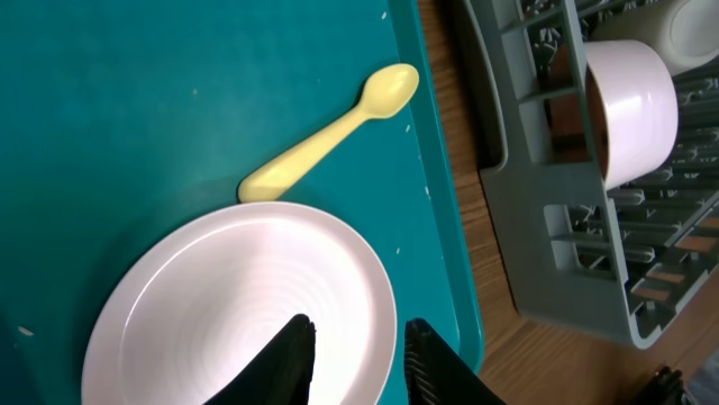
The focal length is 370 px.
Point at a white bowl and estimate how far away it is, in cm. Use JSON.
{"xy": [265, 262], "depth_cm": 23.6}
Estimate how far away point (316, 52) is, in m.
0.25
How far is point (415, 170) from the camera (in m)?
0.30
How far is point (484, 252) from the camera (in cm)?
34.4
